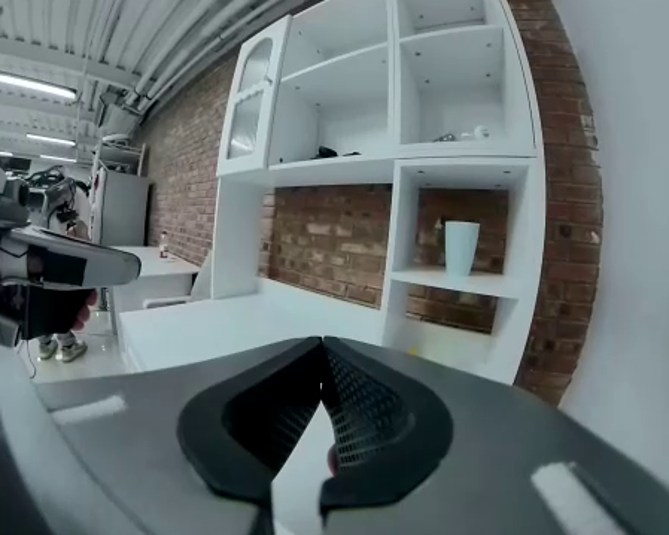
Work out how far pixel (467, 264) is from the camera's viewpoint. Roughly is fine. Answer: 478 mm
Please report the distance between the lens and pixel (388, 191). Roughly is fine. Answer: 767 mm
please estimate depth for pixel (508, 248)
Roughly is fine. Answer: 495 mm
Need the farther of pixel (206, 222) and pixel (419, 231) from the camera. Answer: pixel (206, 222)
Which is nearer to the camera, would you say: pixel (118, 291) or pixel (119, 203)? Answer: pixel (118, 291)
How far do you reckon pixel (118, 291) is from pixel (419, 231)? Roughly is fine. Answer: 1508 mm
